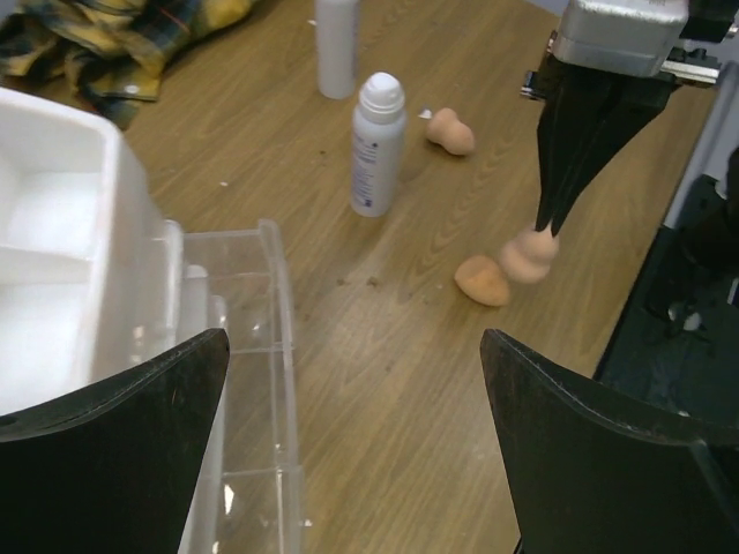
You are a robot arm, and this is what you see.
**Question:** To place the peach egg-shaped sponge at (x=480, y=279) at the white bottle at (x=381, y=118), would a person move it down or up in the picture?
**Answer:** up

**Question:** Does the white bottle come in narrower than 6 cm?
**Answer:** yep

